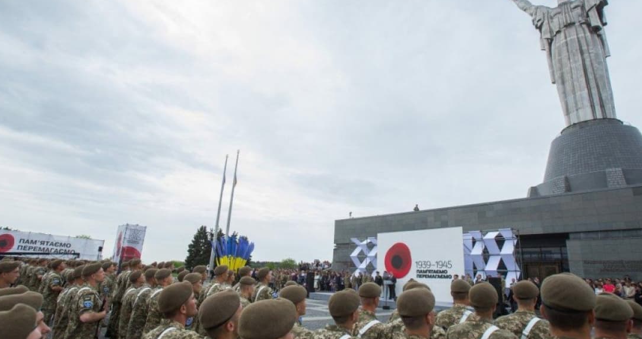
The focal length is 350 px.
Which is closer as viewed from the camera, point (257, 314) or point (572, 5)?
point (257, 314)

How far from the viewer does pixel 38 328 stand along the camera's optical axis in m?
1.79

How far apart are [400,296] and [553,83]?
100.0ft

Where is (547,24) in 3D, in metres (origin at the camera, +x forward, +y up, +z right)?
(26.95, 11.30, 17.68)

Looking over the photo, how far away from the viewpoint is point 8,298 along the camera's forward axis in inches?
87.7

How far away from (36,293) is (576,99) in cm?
3087

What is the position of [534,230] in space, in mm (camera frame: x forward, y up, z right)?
(23030, -4131, 14290)

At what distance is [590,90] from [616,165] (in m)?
6.10

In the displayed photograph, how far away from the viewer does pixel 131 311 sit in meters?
6.35

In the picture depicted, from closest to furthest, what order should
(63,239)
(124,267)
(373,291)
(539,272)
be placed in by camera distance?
(373,291) → (124,267) → (539,272) → (63,239)

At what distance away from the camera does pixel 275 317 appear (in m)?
2.13

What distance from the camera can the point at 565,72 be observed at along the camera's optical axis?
2569 centimetres

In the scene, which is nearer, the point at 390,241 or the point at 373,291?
the point at 373,291

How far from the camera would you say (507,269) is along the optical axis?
16.0 m

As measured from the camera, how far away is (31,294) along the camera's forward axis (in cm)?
261

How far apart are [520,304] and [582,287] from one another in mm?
2112

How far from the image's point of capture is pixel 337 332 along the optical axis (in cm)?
315

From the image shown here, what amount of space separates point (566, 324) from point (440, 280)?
46.7 ft

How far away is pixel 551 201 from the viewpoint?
22.8 m

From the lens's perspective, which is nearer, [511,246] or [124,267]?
[124,267]

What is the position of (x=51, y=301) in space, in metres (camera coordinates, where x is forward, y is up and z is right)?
(7.71, -2.95, -6.01)

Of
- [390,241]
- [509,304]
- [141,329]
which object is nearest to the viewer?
[141,329]

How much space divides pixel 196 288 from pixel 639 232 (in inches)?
939
